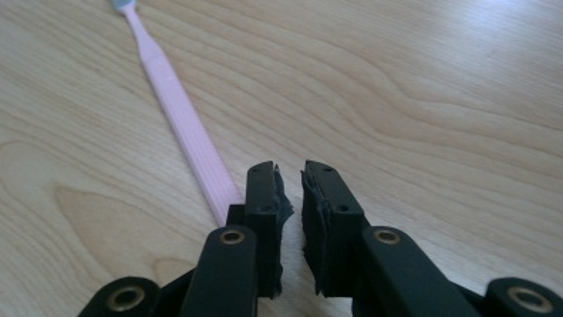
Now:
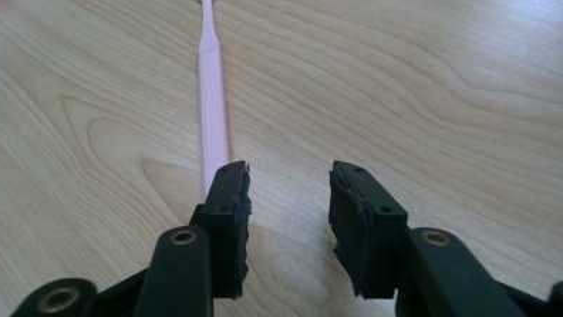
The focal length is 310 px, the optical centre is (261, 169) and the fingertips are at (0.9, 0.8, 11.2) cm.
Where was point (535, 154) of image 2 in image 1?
[472, 167]
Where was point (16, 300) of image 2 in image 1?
out of view
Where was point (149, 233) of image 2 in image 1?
[57, 274]
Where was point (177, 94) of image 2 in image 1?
[100, 112]
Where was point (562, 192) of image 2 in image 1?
[498, 208]
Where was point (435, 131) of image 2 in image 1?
[373, 146]
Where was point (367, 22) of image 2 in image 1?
[306, 30]
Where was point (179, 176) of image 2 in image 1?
[96, 206]
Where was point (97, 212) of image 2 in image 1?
out of view
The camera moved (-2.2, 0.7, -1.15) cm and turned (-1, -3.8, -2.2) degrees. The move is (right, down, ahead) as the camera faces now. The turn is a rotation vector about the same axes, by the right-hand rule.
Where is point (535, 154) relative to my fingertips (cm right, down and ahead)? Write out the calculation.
In image 1: (472, 167)
Lens distortion: small
Without the rotation = (472, 167) rotated by (1, 3.8, 2.2) degrees = (504, 170)
Disparity in x = 504 − 535 = -31 px
Pixels from centre = 504 − 261 = 243 px
Depth = (focal length × move right − pixels from centre × move ahead) ÷ disparity = (310 × (-2.2) − 243 × (-1.15)) ÷ (-31) = (-682 − (-279.45)) ÷ (-31) = -402.55 ÷ (-31) = 13.0 cm
Right of the camera = (x − centre x) × depth ÷ focal length = (535 − 261) × 13.0 ÷ 310 = 11.5 cm
Down from the camera = (y − centre y) × depth ÷ focal length = (154 − 169) × 13.0 ÷ 310 = -0.6 cm
Offset = (right, down, depth) − fingertips = (11.5, -0.6, 13.0) − (0.9, 0.8, 11.2) = (10.6, -1.4, 1.8) cm
Is that point where the fingertips would close? no
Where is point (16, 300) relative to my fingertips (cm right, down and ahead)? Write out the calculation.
In image 1: out of view, so can't triangulate
Depth ≈ 12.4 cm
Right of the camera = (x − centre x) × depth ÷ focal length = (16 − 261) × 12.4 ÷ 310 = -9.8 cm
Down from the camera = (y − centre y) × depth ÷ focal length = (300 − 169) × 12.4 ÷ 310 = 5.2 cm
Offset = (right, down, depth) − fingertips = (-9.8, 5.2, 12.4) − (0.9, 0.8, 11.2) = (-10.7, 4.4, 1.2) cm
Is that point where the fingertips would close? no
